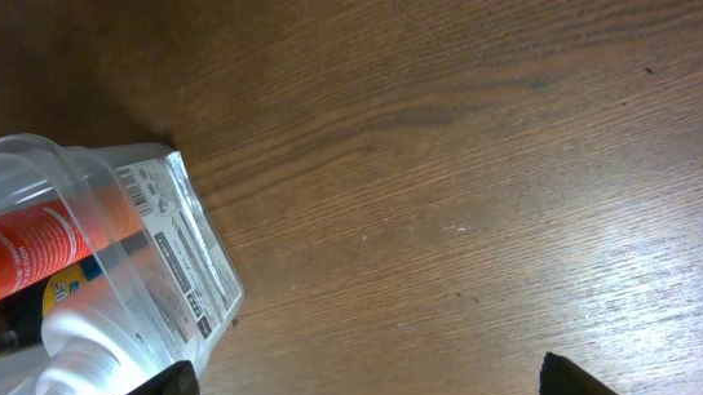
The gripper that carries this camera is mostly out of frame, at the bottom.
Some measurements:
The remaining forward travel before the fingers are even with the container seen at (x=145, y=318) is 6.8 cm.
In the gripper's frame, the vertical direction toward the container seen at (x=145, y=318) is down.
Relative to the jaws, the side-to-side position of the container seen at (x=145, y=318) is 8.5 cm to the left.
